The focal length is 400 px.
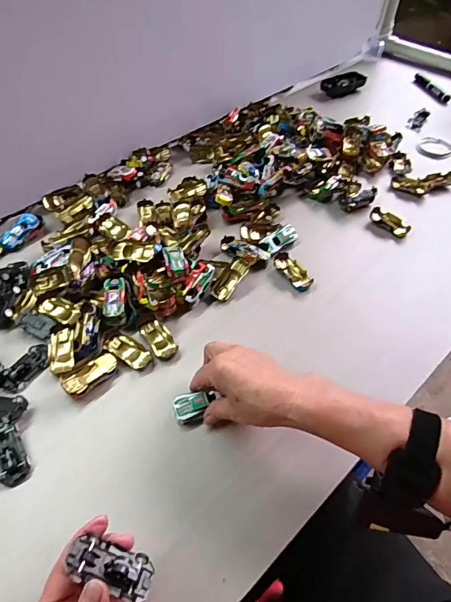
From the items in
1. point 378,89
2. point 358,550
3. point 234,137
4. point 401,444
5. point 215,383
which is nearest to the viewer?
point 401,444

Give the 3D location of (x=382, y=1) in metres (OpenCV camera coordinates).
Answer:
(0.370, -0.704, 0.951)

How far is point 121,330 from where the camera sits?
1.585 ft

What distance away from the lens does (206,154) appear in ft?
2.40

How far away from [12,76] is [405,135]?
984 mm

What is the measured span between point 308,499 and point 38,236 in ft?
1.70

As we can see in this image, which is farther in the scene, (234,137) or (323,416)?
(234,137)

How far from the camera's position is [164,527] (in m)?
0.38

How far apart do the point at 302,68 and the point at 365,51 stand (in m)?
0.17

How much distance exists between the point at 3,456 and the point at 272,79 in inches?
46.94

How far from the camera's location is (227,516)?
1.237 ft

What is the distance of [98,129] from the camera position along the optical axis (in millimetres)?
1241

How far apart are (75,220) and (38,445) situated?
0.34 meters

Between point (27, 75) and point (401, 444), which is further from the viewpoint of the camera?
point (27, 75)

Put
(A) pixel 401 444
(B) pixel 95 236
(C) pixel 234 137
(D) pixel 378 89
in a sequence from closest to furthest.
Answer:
(A) pixel 401 444
(B) pixel 95 236
(C) pixel 234 137
(D) pixel 378 89

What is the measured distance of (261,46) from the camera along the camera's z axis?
1.15 metres

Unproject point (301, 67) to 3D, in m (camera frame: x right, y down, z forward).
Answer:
(0.211, -0.650, 1.115)

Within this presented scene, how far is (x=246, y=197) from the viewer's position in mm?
657

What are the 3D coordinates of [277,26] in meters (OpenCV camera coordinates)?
(0.141, -0.752, 1.096)

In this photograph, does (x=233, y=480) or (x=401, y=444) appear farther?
(x=233, y=480)

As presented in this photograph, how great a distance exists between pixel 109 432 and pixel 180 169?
1.591ft

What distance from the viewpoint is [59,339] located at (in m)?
0.48

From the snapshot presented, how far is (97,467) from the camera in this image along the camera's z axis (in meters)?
0.40
